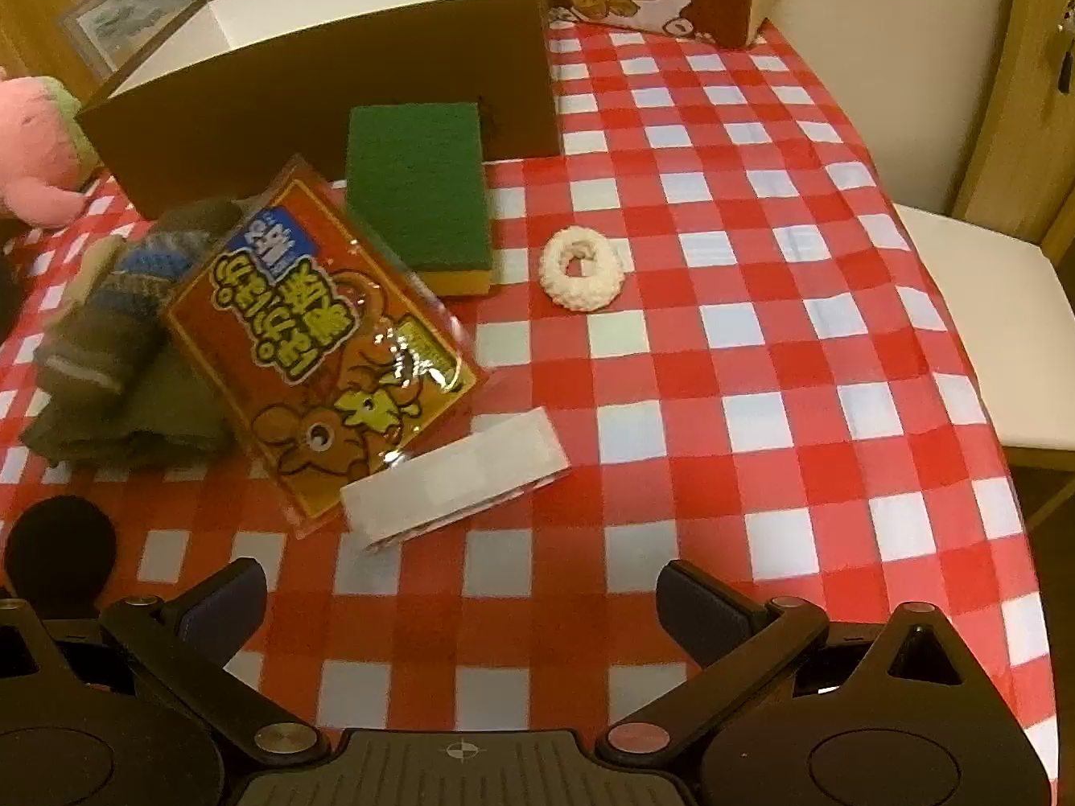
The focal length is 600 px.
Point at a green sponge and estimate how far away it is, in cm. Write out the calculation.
Pixel: (415, 163)
Opposite edges: (347, 203), (486, 198)
Size in the image = √((486 - 347)² + (203 - 198)²) = 139 px
Actual size ≈ 6.8 cm
Distance = focal length × actual size / size in the image = 600 × 6.8 / 139 = 29.4 cm
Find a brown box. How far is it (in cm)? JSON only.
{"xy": [254, 80], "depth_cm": 32.0}
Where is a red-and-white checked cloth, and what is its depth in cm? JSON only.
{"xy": [773, 413], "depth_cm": 23.3}
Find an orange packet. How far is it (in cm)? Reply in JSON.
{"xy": [331, 355], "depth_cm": 26.3}
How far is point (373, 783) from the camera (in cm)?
5.0
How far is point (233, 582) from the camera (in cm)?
11.2
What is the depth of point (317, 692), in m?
0.21
